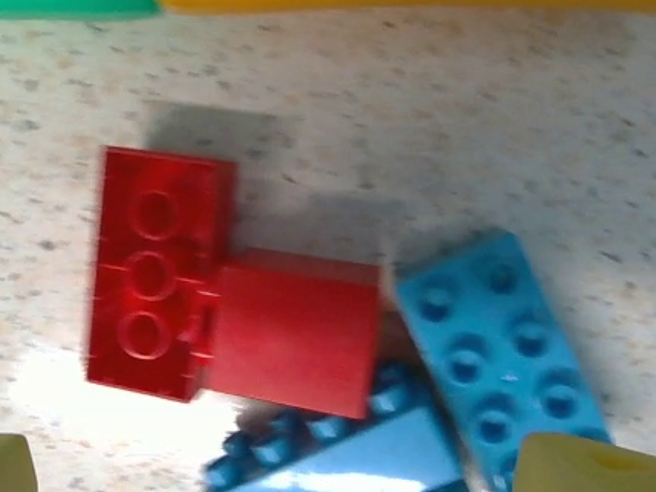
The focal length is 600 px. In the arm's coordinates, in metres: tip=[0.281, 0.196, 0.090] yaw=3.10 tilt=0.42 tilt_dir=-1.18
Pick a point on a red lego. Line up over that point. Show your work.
Red lego: at (297, 315)
Spot straight below the gripper: (310, 373)
Error right in the image ~ -0.003 m
Error up in the image ~ 0.014 m
Image right, in the arm's axes = (cos(yaw), sin(yaw)) = (cos(3.10), sin(3.10)) = (-0.999, 0.042)
Image up, in the arm's axes = (-sin(yaw), cos(yaw)) = (-0.042, -0.999)
Move = error right * image right + error up * image up = -0.003 * (-0.999, 0.042) + 0.014 * (-0.042, -0.999) = (0.002, -0.014) m
Goal = tip + move = (0.281, 0.196) + (0.002, -0.014) = (0.283, 0.182) m
Distance to move = sqrt(0.002**2 + (-0.014)**2) = 0.014 m
Lined up to begin with (within 0.02 m)? 0.014 < 0.02, so yes
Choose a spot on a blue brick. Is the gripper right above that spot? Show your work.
Blue brick: at (497, 356)
Spot straight below the gripper: (310, 373)
Error right in the image ~ 0.044 m
Error up in the image ~ 0.003 m
Image right, in the arm's axes = (cos(yaw), sin(yaw)) = (cos(3.10), sin(3.10)) = (-0.999, 0.042)
Image up, in the arm's axes = (-sin(yaw), cos(yaw)) = (-0.042, -0.999)
Move = error right * image right + error up * image up = 0.044 * (-0.999, 0.042) + 0.003 * (-0.042, -0.999) = (-0.044, -0.001) m
Goal = tip + move = (0.281, 0.196) + (-0.044, -0.001) = (0.237, 0.195) m
Distance to move = sqrt((-0.044)**2 + (-0.001)**2) = 0.044 m
Lined up (within 0.02 m)? 0.044 >= 0.02, so no
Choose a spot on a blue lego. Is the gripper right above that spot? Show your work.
Blue lego: at (286, 486)
Spot straight below the gripper: (310, 373)
Error right in the image ~ -0.006 m
Error up in the image ~ -0.029 m
Image right, in the arm's axes = (cos(yaw), sin(yaw)) = (cos(3.10), sin(3.10)) = (-0.999, 0.042)
Image up, in the arm's axes = (-sin(yaw), cos(yaw)) = (-0.042, -0.999)
Move = error right * image right + error up * image up = -0.006 * (-0.999, 0.042) + (-0.029) * (-0.042, -0.999) = (0.007, 0.029) m
Goal = tip + move = (0.281, 0.196) + (0.007, 0.029) = (0.288, 0.225) m
Distance to move = sqrt(0.007**2 + 0.029**2) = 0.030 m
Lined up (within 0.02 m)? 0.030 >= 0.02, so no
